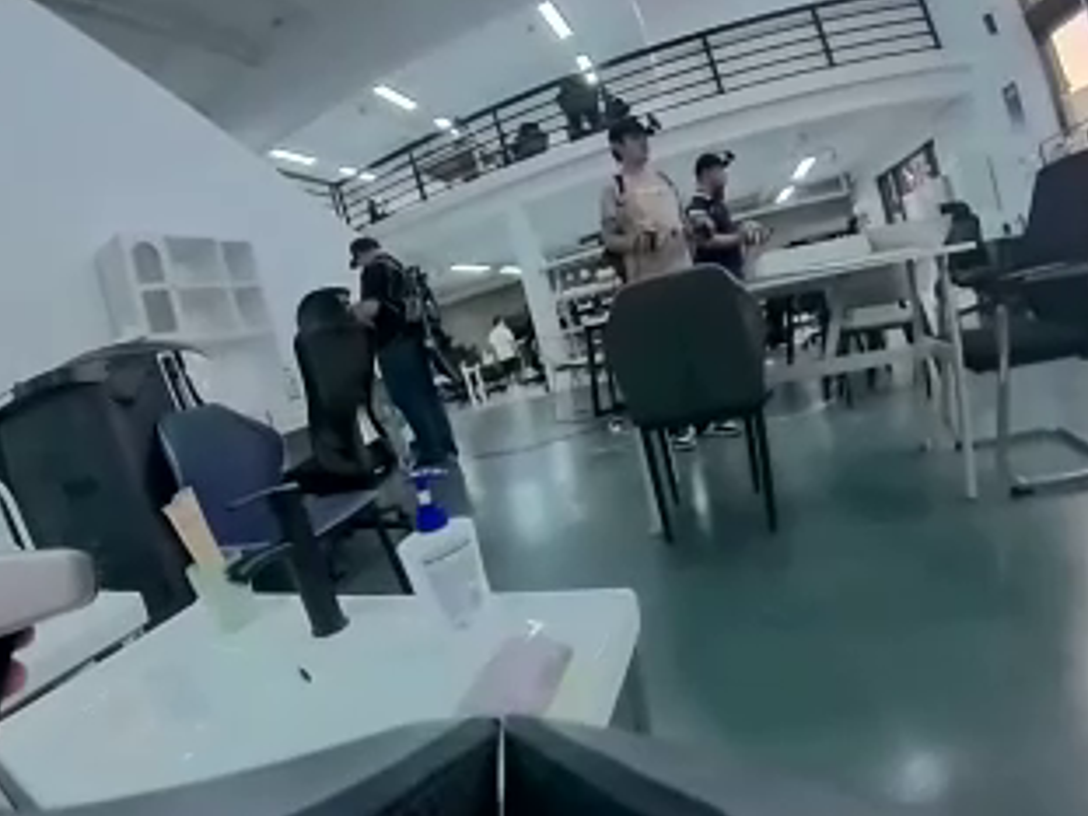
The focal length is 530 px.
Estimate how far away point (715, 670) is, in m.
0.965
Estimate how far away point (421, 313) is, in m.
3.269
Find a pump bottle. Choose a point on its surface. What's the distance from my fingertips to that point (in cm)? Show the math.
Where the fingertips would meet: at (469, 709), depth ≈ 10.7 cm
Pump bottle: at (439, 558), depth ≈ 45.0 cm
Ahead = object depth - fingertip depth = 45.0 - 10.7 = 34.3 cm
Right of the fingertips ≈ -4.8 cm
Down from the fingertips ≈ 3.2 cm
Straight-line distance = sqrt(ahead^2 + right^2 + down^2) = sqrt(34.3^2 + (-4.8)^2 + 3.2^2) = 34.8 cm
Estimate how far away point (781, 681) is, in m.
0.875
